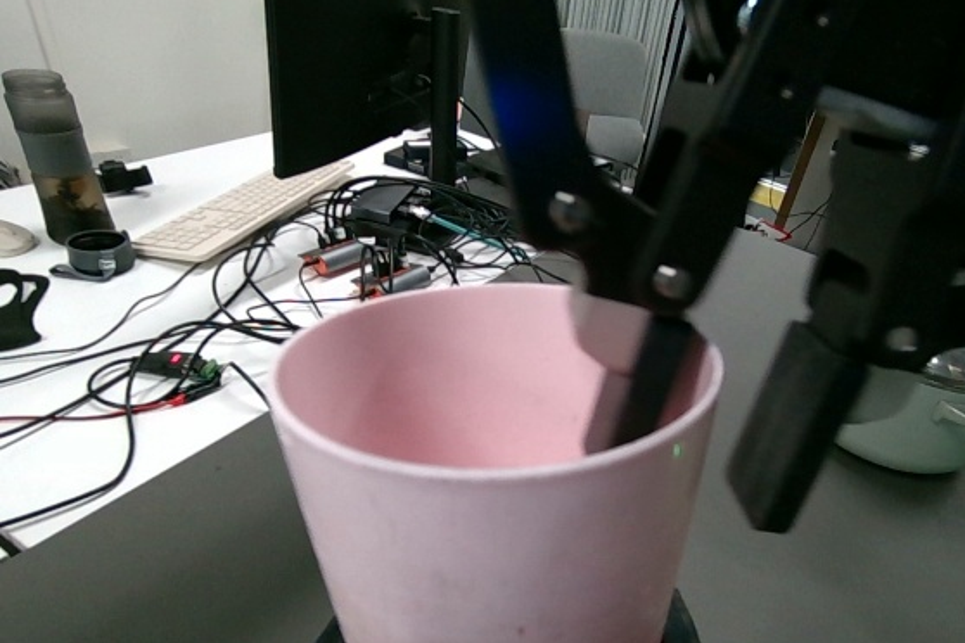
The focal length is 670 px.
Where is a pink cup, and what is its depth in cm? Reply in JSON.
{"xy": [497, 560], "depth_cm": 8.6}
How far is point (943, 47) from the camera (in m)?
0.110
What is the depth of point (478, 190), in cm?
113.5
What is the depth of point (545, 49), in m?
0.109
